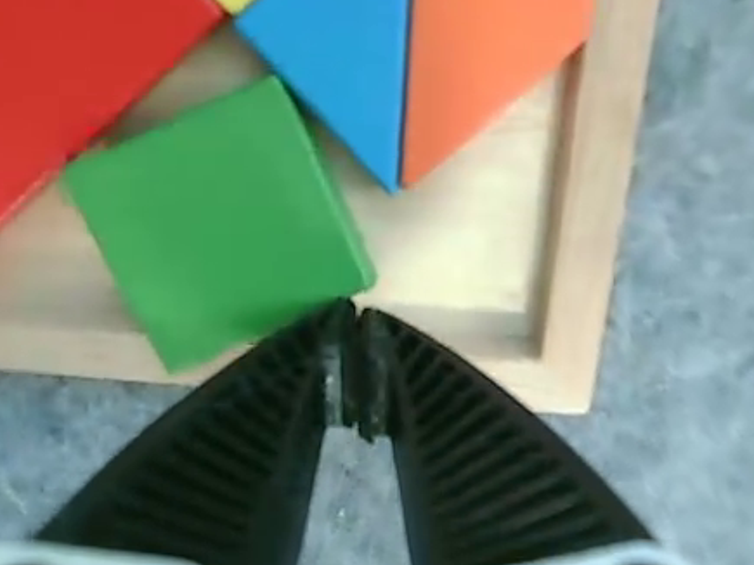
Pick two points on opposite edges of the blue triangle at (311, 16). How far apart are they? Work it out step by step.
True size ≈ 2.3 cm
Opposite edges: (244, 12), (410, 23)
Apparent size = sqrt((410 - 244)^2 + (23 - 12)^2) = 166 px
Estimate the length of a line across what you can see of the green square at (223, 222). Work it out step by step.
True size ≈ 3.7 cm
Opposite edges: (112, 274), (329, 174)
Apparent size = sqrt((329 - 112)^2 + (274 - 174)^2) = 239 px
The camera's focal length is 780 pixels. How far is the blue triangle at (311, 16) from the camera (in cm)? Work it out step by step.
Distance = focal length * true size / apparent size = 780 * 2.3 / 166 = 10.8 cm
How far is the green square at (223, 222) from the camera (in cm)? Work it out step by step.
Distance = focal length * true size / apparent size = 780 * 3.7 / 239 = 12.1 cm
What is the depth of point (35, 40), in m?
0.11
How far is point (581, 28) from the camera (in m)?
0.11
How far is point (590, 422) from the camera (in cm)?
13.9
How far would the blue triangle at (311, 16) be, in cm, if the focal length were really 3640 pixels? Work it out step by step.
Distance = focal length * true size / apparent size = 3640 * 2.3 / 166 = 50.4 cm
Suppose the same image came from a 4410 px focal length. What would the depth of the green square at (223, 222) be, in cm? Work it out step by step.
Distance = focal length * true size / apparent size = 4410 * 3.7 / 239 = 68.3 cm
